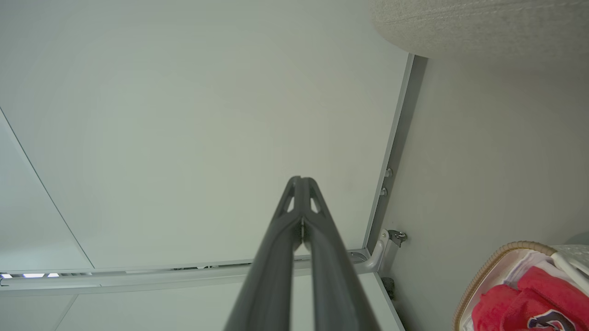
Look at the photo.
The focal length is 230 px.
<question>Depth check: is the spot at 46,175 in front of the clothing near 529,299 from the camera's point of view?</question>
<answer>No.</answer>
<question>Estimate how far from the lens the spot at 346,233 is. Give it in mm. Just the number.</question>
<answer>1065</answer>
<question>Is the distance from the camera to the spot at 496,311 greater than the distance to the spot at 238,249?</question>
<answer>No.</answer>
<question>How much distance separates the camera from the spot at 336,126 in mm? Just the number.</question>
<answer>774</answer>
